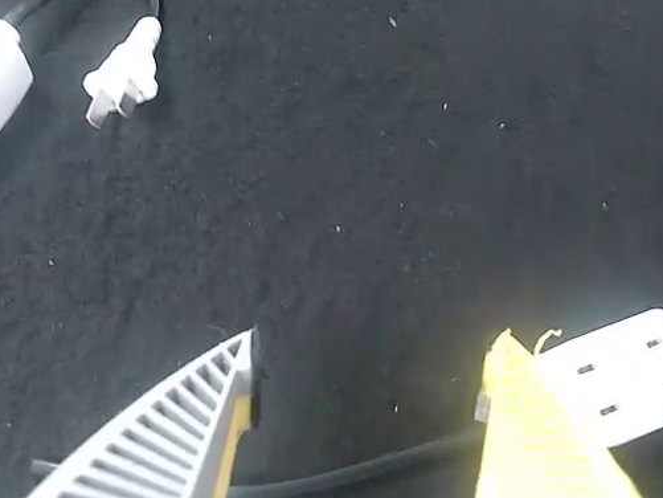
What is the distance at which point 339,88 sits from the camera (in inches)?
9.18

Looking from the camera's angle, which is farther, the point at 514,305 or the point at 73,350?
the point at 514,305

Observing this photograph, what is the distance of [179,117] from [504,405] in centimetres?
16.6

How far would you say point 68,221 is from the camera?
0.643 ft

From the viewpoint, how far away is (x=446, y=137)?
227 mm

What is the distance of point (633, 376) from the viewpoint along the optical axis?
0.550 ft

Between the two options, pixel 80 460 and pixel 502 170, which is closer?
pixel 80 460

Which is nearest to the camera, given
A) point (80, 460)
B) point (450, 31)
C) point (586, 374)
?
point (80, 460)

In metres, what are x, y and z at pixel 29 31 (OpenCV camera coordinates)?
(-0.115, -0.083, 0.229)

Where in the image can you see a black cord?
(348, 470)

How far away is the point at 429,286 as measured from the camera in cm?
19.8

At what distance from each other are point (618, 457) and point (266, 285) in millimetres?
116

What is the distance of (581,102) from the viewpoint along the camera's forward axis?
239 mm

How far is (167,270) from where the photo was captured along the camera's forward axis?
0.19m

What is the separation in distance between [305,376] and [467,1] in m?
0.18

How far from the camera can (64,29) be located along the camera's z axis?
232 mm

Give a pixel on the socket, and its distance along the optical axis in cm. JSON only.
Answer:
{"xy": [626, 378], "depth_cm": 16.7}

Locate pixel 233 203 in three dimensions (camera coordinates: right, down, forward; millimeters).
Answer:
(-33, -16, 205)

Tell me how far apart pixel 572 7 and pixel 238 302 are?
0.637 ft
